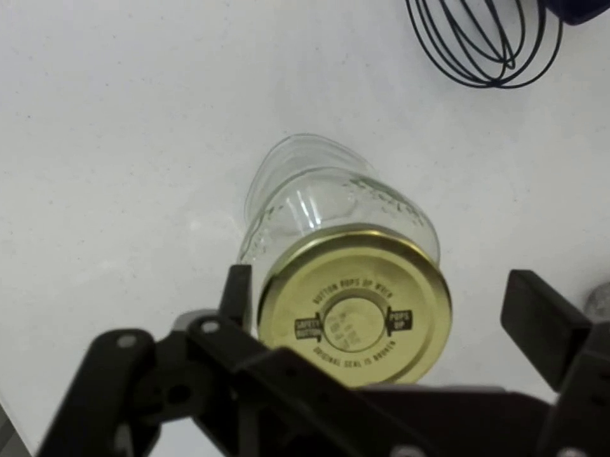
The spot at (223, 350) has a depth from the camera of 4.1 inches.
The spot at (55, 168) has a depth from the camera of 12.3 inches.
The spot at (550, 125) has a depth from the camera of 12.6 inches.
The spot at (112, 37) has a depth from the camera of 11.4 inches.
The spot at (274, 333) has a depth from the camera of 5.7 inches.
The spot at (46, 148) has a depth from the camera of 12.1 inches.
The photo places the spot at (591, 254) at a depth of 13.9 inches.
